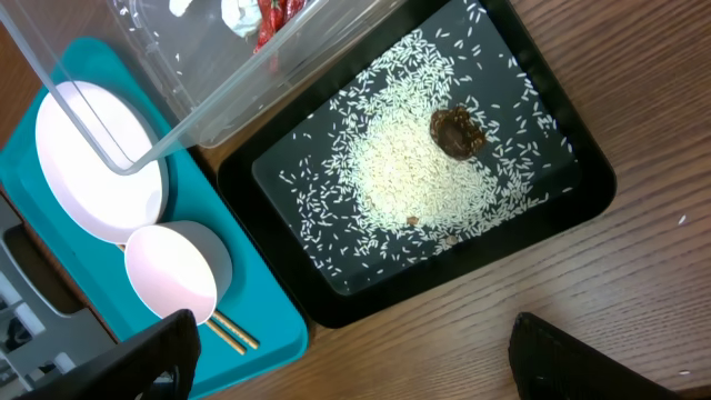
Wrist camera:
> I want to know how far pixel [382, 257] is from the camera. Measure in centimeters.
34.0 cm
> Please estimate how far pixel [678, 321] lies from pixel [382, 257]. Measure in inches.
9.2 in
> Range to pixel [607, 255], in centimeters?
27.6 cm
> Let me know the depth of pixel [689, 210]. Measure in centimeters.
25.0 cm
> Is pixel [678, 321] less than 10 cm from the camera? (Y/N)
N
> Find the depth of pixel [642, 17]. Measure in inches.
8.9 in
